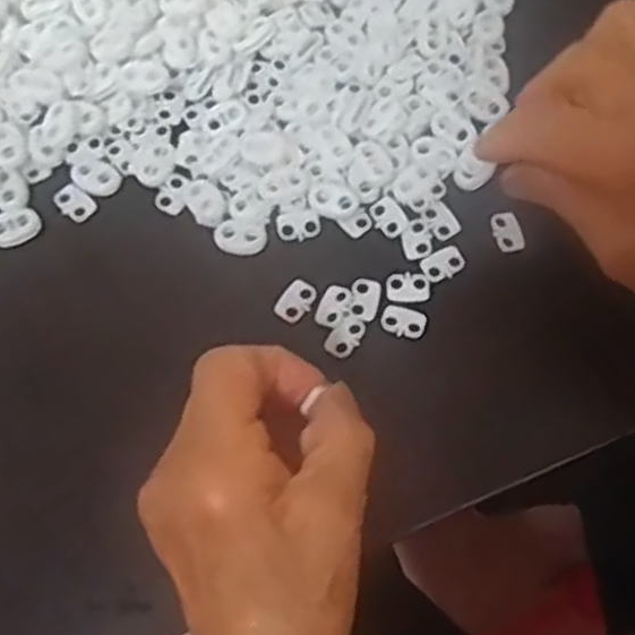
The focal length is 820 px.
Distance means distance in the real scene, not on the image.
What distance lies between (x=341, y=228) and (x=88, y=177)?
116 mm

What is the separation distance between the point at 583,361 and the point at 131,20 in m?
0.381

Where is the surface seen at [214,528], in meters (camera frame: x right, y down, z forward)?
(-0.029, 0.061, 0.241)

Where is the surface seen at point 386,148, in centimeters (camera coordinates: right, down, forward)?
(3.2, -7.6, 37.2)

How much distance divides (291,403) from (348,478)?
0.038 meters

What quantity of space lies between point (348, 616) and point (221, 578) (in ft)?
0.137

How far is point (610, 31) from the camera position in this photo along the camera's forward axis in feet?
0.925

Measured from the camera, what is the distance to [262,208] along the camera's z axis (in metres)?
0.369

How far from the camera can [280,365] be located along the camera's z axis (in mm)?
286

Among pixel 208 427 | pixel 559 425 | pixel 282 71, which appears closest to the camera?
pixel 208 427

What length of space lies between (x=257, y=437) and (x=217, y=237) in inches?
5.49

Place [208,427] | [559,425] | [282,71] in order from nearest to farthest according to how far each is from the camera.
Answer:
[208,427] → [282,71] → [559,425]

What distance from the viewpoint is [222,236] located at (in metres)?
0.367

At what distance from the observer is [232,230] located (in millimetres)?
367

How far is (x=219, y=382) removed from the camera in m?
0.259

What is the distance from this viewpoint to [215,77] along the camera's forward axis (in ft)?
1.285

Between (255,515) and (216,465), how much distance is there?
18 mm

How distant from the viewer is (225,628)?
0.245m

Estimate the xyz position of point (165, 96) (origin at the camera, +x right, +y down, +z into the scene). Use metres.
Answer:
(-0.069, -0.102, 0.396)

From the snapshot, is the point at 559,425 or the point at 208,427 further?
the point at 559,425

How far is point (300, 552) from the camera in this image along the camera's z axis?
24.4cm

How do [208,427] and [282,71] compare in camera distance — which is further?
[282,71]
